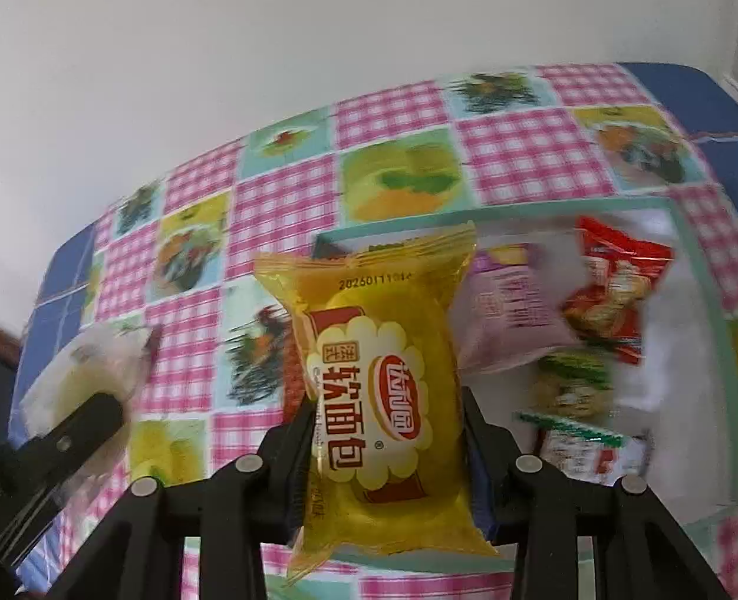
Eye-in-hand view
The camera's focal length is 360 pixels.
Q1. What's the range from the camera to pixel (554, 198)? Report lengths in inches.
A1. Its depth is about 10.3 in.

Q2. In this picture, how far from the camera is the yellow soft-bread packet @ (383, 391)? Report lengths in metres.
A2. Estimated at 0.089 m.

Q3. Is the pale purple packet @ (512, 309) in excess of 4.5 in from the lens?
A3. yes

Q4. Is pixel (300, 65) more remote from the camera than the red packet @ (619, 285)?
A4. yes

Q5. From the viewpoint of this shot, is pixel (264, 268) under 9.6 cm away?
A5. no

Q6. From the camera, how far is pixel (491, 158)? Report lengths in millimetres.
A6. I'd estimate 296 mm.

